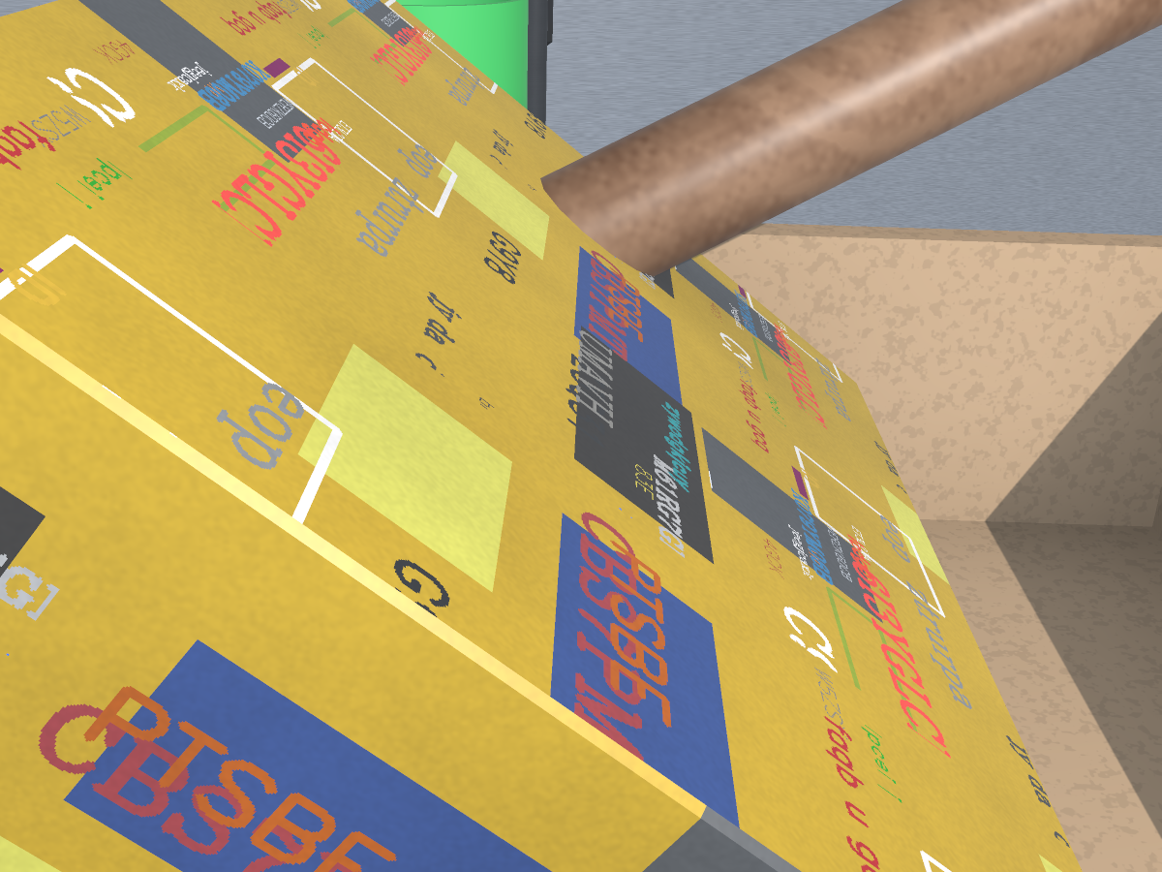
Straight-line distance, the surface at (x=91, y=0) to the surface at (x=848, y=231): 20 centimetres.
Of the pair the surface at (x=848, y=231) and the surface at (x=91, y=0), the one farther out is the surface at (x=848, y=231).
Comparing the surface at (x=802, y=603) with the surface at (x=1017, y=585), the nearer to the camera is the surface at (x=802, y=603).
The surface at (x=1077, y=660) and the surface at (x=739, y=228) differ in depth, and the closer of them is the surface at (x=739, y=228).
The distance of the surface at (x=802, y=603) from the surface at (x=309, y=734) is about 7 centimetres.
